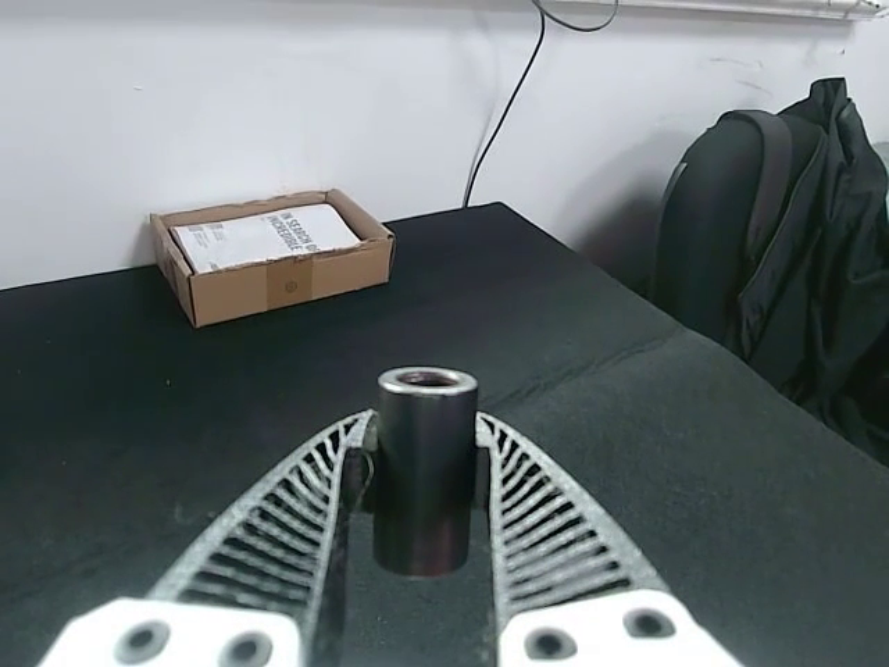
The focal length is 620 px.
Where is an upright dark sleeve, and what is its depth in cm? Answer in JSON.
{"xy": [427, 466], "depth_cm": 12.1}
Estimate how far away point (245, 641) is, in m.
0.07
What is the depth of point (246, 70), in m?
0.53
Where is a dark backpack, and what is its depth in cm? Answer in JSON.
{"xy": [785, 236], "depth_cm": 81.2}
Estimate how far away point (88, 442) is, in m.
0.41
